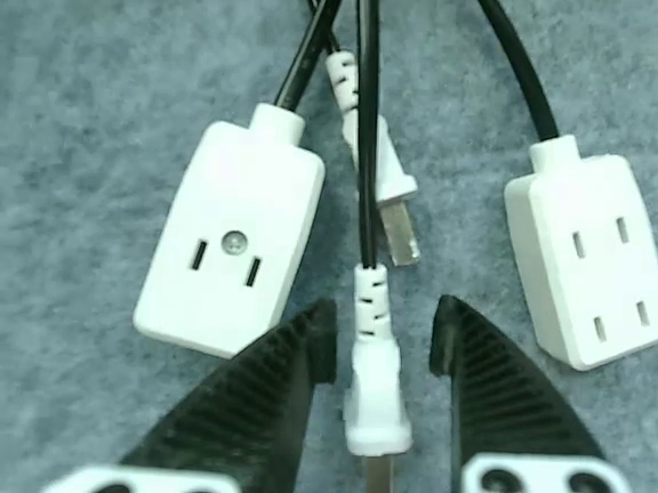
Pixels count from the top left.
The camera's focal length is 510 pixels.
The slotted socket at (588, 255) — depth?
13.0 cm
The round-hole socket at (230, 242) — depth?
11.8 cm
What's the overall length of the slotted socket at (588, 255)?
5.8 cm
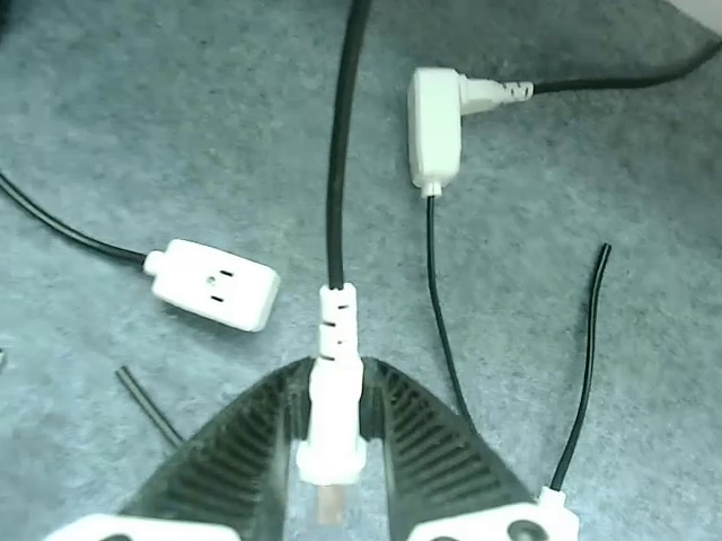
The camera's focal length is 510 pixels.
The white socket — depth?
22.5 cm
The white block — depth?
23.6 cm
What's the overall length of the white socket?
6.0 cm
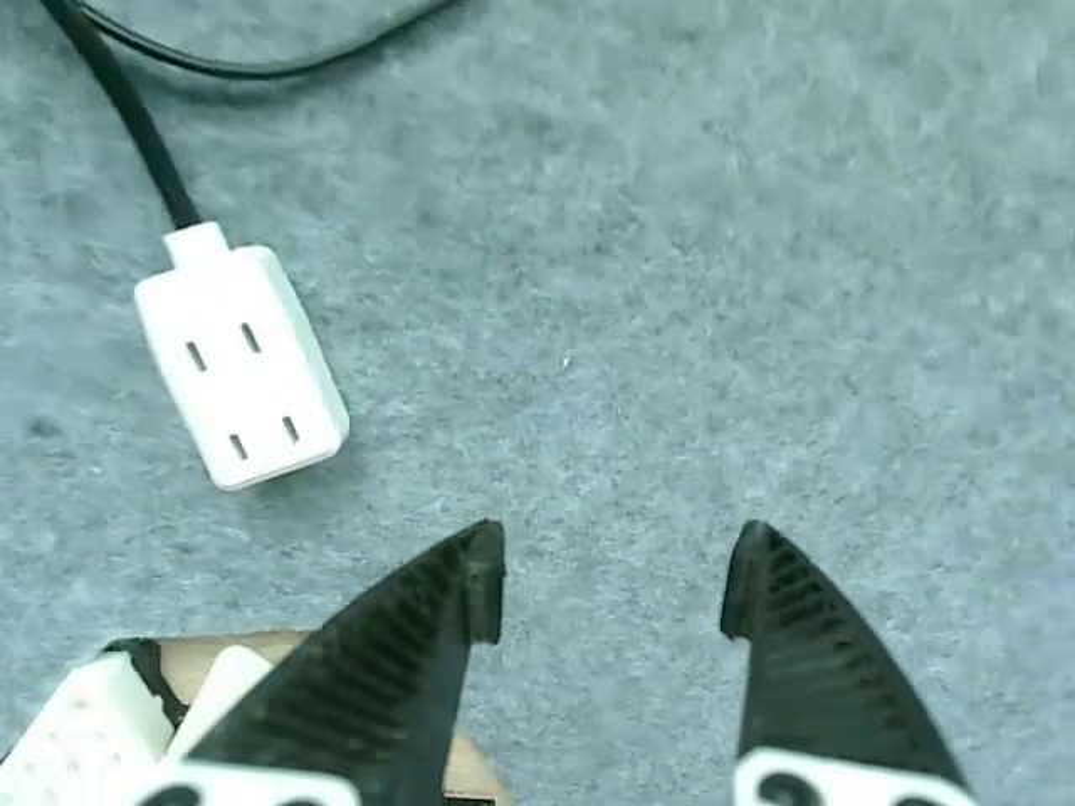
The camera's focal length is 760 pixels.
The outlet socket — depth?
16.3 cm
What's the overall length of the outlet socket?
5.7 cm
